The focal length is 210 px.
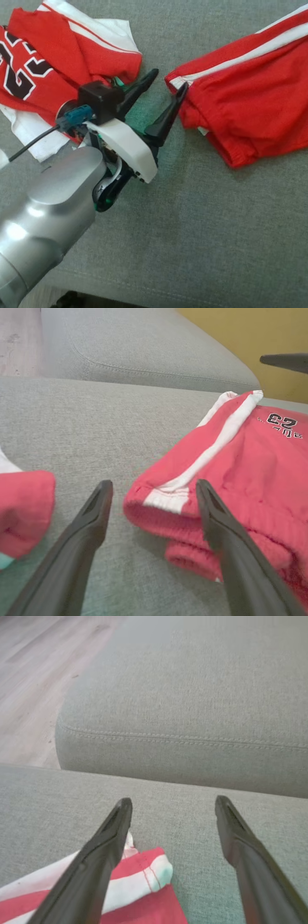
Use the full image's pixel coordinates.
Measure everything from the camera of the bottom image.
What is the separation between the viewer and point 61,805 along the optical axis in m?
0.196

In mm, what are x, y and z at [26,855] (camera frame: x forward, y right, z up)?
(162, -97, -65)

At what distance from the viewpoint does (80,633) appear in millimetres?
1560

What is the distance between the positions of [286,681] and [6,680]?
1424 mm

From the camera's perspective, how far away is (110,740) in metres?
0.322

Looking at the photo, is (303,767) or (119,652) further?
(119,652)

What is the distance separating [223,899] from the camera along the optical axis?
124 millimetres

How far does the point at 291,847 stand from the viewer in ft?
0.472

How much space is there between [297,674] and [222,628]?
184 millimetres

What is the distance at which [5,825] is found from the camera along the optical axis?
7.30 inches

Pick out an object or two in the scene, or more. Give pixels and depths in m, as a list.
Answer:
- striped leg hem (144, 881): 0.124 m

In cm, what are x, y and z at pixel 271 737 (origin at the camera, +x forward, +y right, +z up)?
(26.8, 15.4, 4.2)

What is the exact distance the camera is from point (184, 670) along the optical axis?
34.2 centimetres

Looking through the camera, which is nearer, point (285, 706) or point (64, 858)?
point (64, 858)

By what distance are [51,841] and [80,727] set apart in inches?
8.26

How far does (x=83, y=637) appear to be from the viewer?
1502mm

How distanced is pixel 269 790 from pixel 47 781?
0.917 feet

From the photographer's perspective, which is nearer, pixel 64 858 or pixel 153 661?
pixel 64 858
